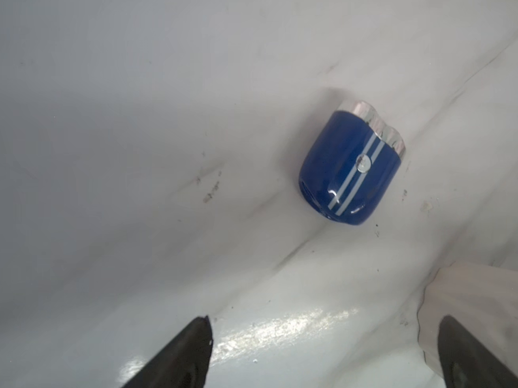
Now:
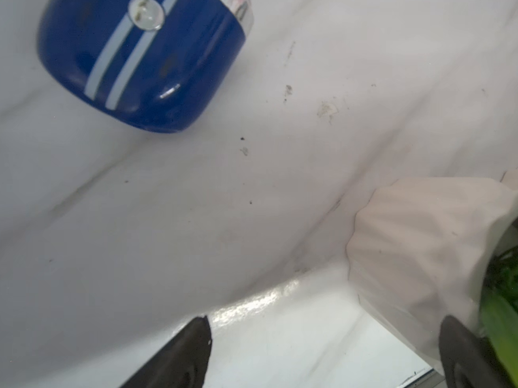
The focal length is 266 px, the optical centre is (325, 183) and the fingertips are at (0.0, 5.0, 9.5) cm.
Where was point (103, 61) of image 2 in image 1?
[341, 191]
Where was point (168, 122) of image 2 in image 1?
[356, 221]
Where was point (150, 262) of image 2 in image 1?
[318, 307]
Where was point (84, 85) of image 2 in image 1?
[328, 203]
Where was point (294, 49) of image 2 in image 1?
[410, 166]
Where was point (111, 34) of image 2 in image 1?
[346, 176]
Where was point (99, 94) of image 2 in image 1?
[334, 207]
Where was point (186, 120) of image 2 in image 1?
[361, 219]
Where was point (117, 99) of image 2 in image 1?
[342, 211]
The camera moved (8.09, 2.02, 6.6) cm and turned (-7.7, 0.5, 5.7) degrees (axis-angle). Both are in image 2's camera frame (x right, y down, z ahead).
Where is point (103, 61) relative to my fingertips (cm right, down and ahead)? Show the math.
Match in image 1: (341, 191)
Lens distortion: small
Corrected for the turn = (341, 191) rotated by (7.7, -0.5, -5.7) degrees = (338, 154)
Disparity in x = 338 - 103 = 235 px
Pixels from centre = 338 - 325 = 13 px
Depth = (focal length * move right - pixels from centre * move ahead) / disparity = (266 * 8.09 - 13 * 6.6) / 235 = (2151.94 - 85.8) / 235 = 2066.14 / 235 = 8.8 cm
Right of the camera: about -7.3 cm
Down from the camera: about -3.8 cm
From the fingertips = (right, down, depth) - fingertips = (-7.3, -3.8, 8.8) - (0.0, 5.0, 9.5) = (-7.3, -8.8, -0.7) cm
Between the fingers? no
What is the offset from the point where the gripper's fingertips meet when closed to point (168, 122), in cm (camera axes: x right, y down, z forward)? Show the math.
Match in image 1: (356, 221)
Lens distortion: small
Corrected for the turn = (356, 221) rotated by (7.7, -0.5, -5.7) degrees = (355, 182)
Disparity in x = 355 - 168 = 187 px
Pixels from centre = 355 - 325 = 30 px
Depth = (focal length * move right - pixels from centre * move ahead) / disparity = (266 * 8.09 - 30 * 6.6) / 187 = (2151.94 - 198) / 187 = 1953.94 / 187 = 10.4 cm
Right of the camera: about -6.2 cm
Down from the camera: about -2.2 cm
From the fingertips = (right, down, depth) - fingertips = (-6.2, -2.2, 10.4) - (0.0, 5.0, 9.5) = (-6.2, -7.2, 0.9) cm
Between the fingers? no
